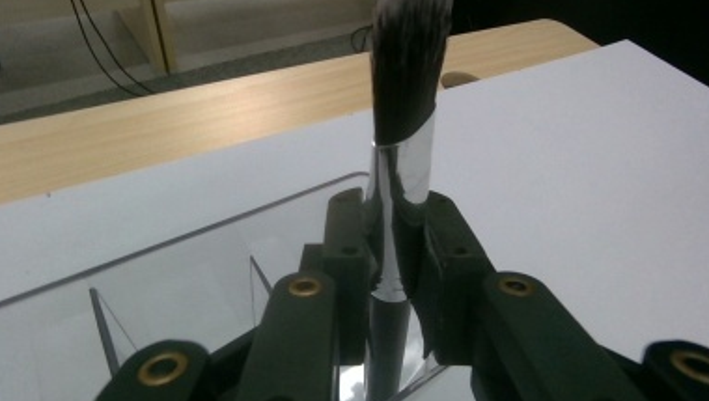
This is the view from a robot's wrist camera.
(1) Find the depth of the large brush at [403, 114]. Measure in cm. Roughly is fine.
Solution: 7 centimetres
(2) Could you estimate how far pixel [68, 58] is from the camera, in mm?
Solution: 1354 millimetres
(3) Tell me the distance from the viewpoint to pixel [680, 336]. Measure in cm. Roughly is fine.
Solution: 23 centimetres
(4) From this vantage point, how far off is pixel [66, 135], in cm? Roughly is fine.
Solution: 28 centimetres
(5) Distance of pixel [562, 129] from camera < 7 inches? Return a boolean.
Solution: False
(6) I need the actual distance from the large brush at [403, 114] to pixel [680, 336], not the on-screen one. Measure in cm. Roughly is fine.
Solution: 25 centimetres
